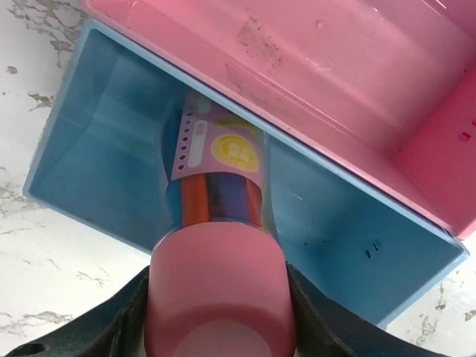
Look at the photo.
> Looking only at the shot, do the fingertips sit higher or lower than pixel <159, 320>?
Higher
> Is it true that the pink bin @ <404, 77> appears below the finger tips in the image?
Nope
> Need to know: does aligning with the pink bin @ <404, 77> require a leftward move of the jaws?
Nope
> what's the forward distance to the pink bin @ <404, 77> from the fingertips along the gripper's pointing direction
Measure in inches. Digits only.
4.0
